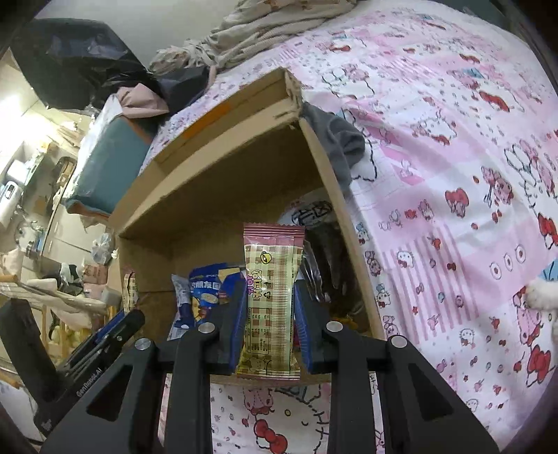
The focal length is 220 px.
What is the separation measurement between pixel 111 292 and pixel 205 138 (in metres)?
1.714

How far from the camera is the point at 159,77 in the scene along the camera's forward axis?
638 mm

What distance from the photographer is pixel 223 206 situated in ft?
0.845

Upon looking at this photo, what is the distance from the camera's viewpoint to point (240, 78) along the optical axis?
1.888 ft

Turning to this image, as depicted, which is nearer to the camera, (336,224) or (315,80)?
(336,224)

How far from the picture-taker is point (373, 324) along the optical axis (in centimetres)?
10.8

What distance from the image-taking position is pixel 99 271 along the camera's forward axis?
5.713ft

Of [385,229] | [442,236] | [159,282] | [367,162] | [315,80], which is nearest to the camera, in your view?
[442,236]

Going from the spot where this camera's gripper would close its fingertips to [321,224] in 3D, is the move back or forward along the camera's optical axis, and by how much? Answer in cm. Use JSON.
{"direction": "forward", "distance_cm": 8.4}

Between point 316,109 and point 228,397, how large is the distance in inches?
16.02

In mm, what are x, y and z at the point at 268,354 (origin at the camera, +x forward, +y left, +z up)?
(107, 1, -69)

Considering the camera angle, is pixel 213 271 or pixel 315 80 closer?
pixel 213 271

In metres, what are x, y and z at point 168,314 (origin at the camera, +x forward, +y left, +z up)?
(0.284, 0.155, -0.125)

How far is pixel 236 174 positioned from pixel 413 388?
0.661 feet

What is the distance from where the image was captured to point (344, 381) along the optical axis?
50 mm

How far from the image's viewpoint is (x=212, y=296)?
25.5 centimetres

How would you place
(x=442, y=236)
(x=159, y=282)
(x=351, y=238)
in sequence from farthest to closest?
(x=159, y=282), (x=442, y=236), (x=351, y=238)

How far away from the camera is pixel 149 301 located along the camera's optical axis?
26.3 cm

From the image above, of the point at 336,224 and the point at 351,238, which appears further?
the point at 336,224

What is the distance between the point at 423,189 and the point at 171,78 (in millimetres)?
937

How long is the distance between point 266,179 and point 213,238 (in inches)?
4.87

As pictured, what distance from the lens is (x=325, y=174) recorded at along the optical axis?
0.131 meters

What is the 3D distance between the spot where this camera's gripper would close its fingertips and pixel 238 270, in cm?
10.7

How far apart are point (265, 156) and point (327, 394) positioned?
0.248 m

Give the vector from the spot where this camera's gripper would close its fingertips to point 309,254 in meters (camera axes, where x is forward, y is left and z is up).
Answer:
(0.072, -0.036, 0.016)

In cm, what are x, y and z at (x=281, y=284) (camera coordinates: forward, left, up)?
(11.8, -0.6, -2.9)

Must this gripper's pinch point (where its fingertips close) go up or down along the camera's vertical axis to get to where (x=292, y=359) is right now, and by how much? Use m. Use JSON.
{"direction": "down", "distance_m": 0.034}
